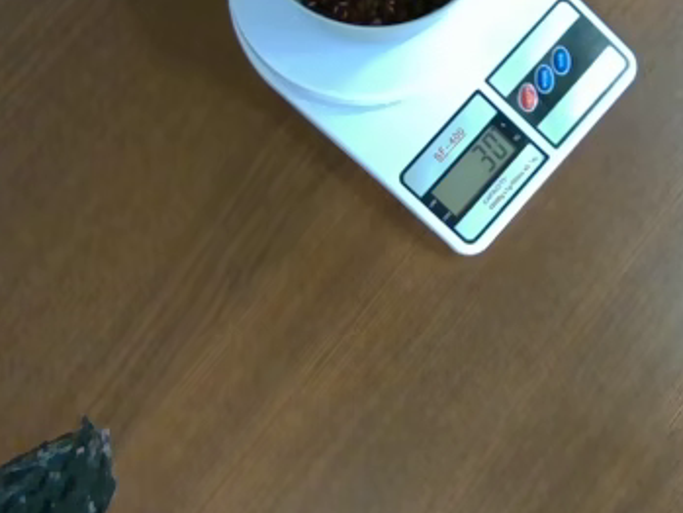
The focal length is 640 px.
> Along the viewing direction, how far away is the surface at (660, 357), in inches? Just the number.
13.6
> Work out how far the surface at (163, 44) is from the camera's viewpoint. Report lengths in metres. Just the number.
0.387
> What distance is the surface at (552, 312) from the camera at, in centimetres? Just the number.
35.4
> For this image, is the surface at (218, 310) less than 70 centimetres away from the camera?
Yes
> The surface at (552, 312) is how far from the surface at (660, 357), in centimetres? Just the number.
6.7
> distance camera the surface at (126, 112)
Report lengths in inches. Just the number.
15.2
